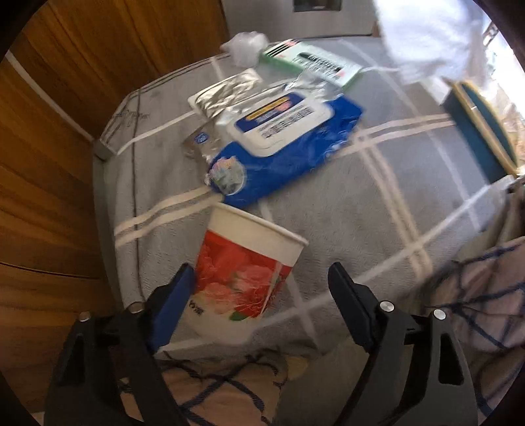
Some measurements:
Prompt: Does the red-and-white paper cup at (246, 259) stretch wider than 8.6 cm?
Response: no

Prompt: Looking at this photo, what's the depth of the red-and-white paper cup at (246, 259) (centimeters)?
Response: 10 cm

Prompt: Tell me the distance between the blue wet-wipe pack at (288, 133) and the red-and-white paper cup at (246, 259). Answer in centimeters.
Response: 11 cm

